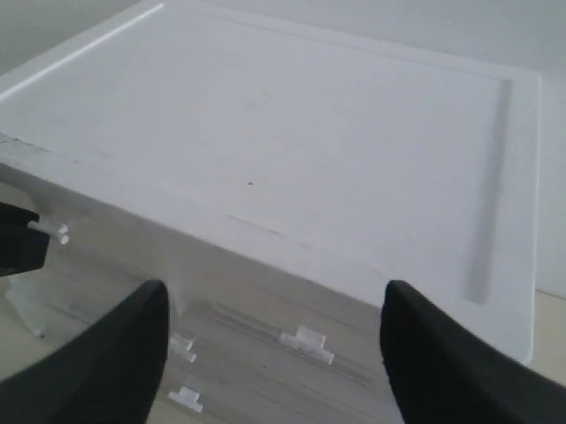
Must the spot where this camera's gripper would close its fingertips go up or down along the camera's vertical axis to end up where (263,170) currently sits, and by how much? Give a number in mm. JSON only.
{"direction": "up", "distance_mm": 46}

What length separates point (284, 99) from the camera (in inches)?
12.27

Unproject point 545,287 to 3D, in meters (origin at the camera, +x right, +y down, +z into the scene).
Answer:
(0.301, 0.107, 0.502)

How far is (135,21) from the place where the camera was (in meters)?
0.40

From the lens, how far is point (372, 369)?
255 millimetres

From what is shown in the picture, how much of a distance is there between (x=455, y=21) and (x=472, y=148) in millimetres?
142

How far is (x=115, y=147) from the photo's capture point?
0.866ft

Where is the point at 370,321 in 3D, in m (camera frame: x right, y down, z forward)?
(0.040, 0.057, 0.197)

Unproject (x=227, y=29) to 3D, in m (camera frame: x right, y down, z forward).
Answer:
(-0.049, -0.148, 0.394)

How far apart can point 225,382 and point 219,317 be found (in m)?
0.08

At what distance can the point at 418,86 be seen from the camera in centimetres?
32.9

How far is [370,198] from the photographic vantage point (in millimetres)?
238

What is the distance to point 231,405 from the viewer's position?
0.36m

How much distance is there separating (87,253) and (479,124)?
0.912 feet

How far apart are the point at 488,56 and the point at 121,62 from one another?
0.972ft

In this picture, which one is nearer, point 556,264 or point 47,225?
point 47,225

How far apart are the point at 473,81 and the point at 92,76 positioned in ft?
0.93

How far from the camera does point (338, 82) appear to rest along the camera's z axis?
1.084 ft

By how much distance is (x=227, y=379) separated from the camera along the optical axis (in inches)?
13.15

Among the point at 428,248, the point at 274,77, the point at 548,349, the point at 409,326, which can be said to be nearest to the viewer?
the point at 409,326

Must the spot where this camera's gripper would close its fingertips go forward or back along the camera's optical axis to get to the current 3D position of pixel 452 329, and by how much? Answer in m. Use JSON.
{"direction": "back", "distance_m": 0.030}

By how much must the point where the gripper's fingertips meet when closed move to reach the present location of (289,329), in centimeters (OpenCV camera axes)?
(0.5, 5.0, 14.3)

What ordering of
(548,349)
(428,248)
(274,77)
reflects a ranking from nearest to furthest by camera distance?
(428,248)
(274,77)
(548,349)

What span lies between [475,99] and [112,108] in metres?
0.25

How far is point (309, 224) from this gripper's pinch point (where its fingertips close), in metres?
0.10

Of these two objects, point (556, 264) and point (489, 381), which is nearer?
point (489, 381)

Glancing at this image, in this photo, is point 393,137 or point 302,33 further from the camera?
point 302,33
